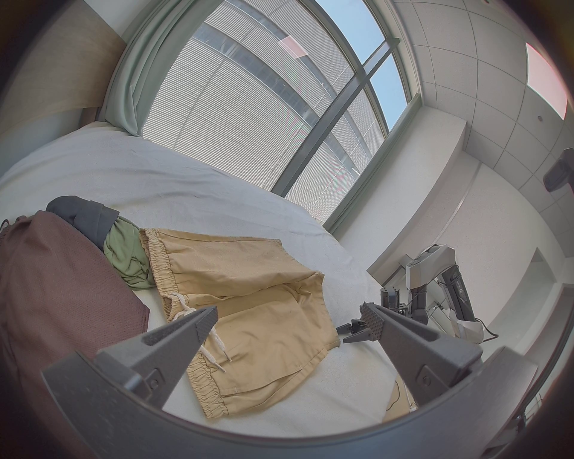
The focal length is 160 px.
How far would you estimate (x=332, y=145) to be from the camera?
1524 mm

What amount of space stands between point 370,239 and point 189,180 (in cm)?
208.4

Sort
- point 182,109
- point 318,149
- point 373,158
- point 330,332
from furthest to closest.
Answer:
point 373,158
point 318,149
point 182,109
point 330,332

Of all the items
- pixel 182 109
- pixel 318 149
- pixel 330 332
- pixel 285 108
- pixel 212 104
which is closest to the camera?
pixel 330 332

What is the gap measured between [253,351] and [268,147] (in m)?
1.425

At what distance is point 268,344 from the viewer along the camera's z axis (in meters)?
0.246

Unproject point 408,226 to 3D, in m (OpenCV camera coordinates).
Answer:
(1.686, -0.044, 1.814)

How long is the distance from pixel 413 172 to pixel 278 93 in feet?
6.245

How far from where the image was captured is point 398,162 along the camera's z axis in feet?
5.812

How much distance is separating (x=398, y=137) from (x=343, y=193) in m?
1.208

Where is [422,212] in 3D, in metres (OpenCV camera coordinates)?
(2.102, -0.268, 1.920)

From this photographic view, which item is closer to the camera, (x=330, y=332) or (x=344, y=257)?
(x=330, y=332)

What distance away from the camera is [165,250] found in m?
0.217

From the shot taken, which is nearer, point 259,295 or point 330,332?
point 259,295

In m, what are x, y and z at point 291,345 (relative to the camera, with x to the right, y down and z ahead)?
(0.009, 0.231, 0.265)

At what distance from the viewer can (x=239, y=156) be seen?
119.0cm

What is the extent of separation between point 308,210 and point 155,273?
1.861 metres

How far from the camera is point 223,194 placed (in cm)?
69.8

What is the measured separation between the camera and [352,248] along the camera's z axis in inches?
81.12

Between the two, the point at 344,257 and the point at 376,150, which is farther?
the point at 376,150

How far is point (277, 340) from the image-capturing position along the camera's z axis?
0.861ft

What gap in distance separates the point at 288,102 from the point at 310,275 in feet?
4.524

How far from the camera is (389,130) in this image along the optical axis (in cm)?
177.4
